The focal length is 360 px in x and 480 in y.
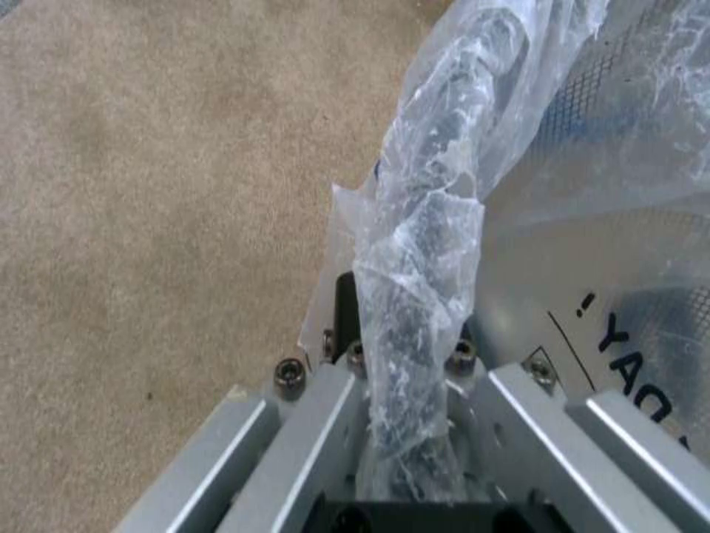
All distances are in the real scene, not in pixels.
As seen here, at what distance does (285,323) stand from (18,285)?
0.257 m

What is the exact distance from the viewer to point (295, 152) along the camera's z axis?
0.484m

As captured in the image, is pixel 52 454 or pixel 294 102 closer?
pixel 52 454

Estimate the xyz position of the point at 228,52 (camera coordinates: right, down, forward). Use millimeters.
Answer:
(-183, -235, 517)

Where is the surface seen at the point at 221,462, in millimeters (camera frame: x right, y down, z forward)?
(-27, 28, 71)

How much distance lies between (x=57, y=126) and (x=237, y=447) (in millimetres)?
490

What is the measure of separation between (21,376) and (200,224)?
0.623ft

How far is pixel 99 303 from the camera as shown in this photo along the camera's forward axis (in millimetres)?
359

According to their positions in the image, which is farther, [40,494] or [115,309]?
[115,309]

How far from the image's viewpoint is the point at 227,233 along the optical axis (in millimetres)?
420

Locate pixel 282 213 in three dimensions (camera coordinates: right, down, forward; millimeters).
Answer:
(-91, -53, 447)

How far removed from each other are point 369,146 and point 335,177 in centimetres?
7.1

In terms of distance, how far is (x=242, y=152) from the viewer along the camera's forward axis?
46.3cm

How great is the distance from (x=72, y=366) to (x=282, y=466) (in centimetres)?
36.6

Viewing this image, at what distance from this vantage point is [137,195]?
1.339ft

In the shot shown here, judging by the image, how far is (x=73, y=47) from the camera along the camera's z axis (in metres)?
0.456

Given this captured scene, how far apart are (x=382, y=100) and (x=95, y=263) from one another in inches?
16.19

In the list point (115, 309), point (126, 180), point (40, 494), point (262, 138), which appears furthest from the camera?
point (262, 138)

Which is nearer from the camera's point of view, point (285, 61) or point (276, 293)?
point (276, 293)

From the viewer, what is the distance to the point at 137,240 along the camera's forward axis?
39.0cm

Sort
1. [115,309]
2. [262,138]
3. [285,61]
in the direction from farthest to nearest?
[285,61] → [262,138] → [115,309]

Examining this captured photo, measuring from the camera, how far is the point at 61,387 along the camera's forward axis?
32.7 centimetres

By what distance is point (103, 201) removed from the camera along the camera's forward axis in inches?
15.60
